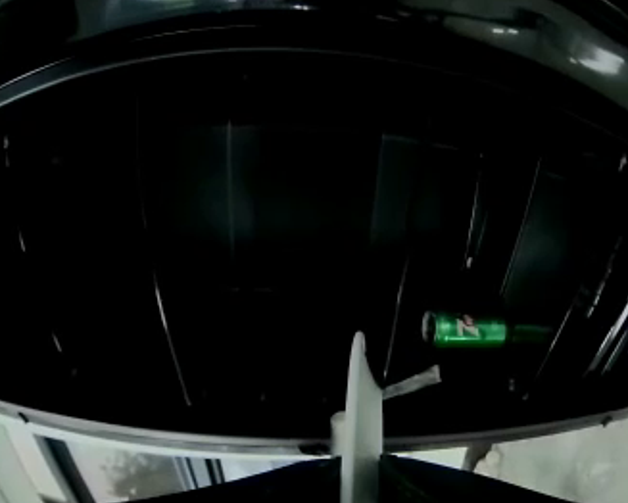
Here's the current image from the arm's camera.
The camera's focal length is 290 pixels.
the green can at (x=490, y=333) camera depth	13.0 inches.
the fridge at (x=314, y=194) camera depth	17.3 inches.
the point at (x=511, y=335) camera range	13.0 inches.
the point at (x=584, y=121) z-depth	6.5 inches.
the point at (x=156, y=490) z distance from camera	40.3 inches.
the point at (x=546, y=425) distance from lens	9.4 inches.
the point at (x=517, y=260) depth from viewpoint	13.5 inches.
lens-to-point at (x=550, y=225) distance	12.8 inches.
